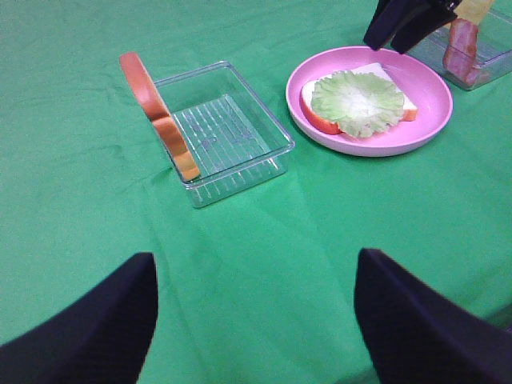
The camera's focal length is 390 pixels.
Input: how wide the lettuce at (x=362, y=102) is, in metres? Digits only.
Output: 0.113
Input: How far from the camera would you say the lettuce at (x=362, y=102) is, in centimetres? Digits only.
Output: 51.0
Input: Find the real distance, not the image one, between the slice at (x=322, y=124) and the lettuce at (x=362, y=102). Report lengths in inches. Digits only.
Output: 2.5
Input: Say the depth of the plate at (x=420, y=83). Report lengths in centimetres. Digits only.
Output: 54.9
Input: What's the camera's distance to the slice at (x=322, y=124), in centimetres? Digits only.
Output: 49.2
